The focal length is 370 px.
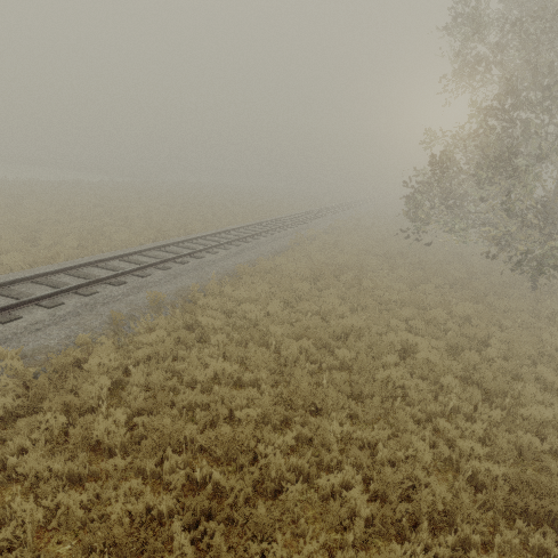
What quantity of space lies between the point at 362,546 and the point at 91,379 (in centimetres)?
572

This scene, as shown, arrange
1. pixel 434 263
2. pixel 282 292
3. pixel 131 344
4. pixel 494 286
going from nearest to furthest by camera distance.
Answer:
1. pixel 131 344
2. pixel 282 292
3. pixel 494 286
4. pixel 434 263

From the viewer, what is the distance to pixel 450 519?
16.2 ft

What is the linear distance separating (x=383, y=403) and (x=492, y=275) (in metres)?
14.0

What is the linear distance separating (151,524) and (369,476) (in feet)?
10.4

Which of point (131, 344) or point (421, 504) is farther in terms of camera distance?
point (131, 344)

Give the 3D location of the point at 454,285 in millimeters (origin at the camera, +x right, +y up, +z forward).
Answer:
(8268, -342, 16451)

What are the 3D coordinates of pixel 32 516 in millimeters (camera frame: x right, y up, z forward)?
(-2939, -2865, 4486)

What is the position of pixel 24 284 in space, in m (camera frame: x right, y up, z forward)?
(-7.16, -0.21, 11.05)

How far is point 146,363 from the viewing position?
814 centimetres

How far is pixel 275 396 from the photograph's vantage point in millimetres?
7663

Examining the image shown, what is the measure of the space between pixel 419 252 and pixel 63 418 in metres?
20.5

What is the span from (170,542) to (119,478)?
1.39 metres

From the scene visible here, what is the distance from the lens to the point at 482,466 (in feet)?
18.2

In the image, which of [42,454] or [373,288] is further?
[373,288]

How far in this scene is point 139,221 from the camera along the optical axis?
22.6m

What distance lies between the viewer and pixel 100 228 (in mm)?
20150

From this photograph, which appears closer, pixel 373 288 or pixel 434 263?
pixel 373 288

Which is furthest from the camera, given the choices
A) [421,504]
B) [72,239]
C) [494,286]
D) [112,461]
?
[72,239]

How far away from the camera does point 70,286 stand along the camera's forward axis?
10.5m

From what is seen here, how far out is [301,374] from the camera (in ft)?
26.4

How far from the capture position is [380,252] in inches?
855
